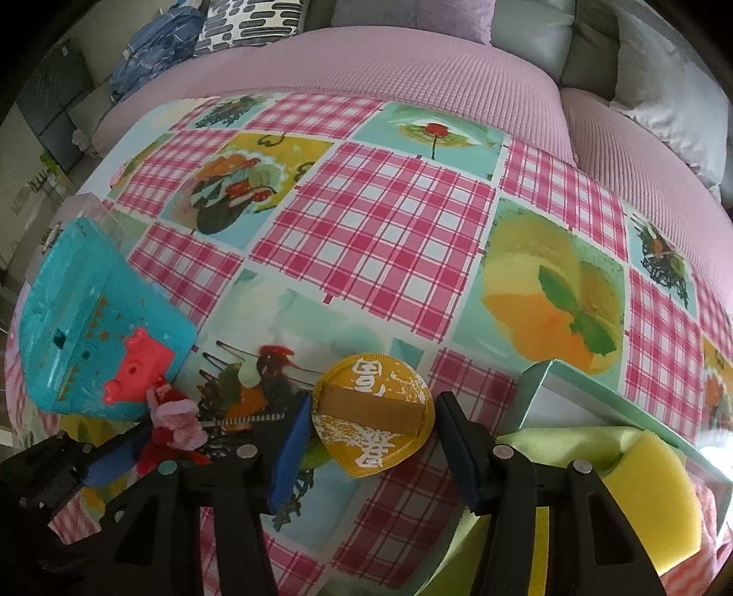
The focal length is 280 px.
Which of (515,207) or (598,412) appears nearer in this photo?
(598,412)

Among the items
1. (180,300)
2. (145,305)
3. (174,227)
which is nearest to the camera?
(145,305)

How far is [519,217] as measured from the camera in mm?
159

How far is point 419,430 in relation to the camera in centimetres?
10.4

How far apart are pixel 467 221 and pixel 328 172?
10.1 centimetres

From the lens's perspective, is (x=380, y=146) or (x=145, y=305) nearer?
(x=145, y=305)

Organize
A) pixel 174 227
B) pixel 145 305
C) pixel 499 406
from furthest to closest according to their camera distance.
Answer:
pixel 174 227 > pixel 499 406 > pixel 145 305

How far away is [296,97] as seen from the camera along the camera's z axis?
0.749 feet

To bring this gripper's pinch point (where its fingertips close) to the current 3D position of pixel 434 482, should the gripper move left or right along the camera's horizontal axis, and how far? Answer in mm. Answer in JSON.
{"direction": "right", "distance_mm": 27}

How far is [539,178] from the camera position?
6.80 inches

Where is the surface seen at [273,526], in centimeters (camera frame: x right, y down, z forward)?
(-4.7, 9.8, 10.4)

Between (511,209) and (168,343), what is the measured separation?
21.9 centimetres

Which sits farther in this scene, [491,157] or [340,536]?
[491,157]

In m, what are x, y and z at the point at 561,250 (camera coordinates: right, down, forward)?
(0.125, -0.048, 0.150)

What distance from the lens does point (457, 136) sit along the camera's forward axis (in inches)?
7.49

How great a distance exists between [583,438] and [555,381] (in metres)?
0.03

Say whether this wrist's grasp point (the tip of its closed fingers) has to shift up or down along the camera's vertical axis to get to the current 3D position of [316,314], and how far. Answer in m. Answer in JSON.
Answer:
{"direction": "up", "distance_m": 0.041}

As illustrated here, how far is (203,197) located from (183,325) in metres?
0.12

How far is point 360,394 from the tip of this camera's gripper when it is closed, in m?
0.02

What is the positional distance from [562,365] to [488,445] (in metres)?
0.05

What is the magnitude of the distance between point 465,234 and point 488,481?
13.3 cm

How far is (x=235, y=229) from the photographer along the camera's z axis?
0.16m

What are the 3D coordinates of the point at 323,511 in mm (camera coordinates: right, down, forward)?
(-22, 86, 107)

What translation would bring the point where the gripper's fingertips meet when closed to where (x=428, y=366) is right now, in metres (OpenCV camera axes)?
(0.025, -0.016, 0.001)

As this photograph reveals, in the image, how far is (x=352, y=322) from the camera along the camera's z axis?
13.9 cm

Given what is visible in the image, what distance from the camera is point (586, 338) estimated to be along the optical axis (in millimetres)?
130

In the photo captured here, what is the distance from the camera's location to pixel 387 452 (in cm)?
10.1
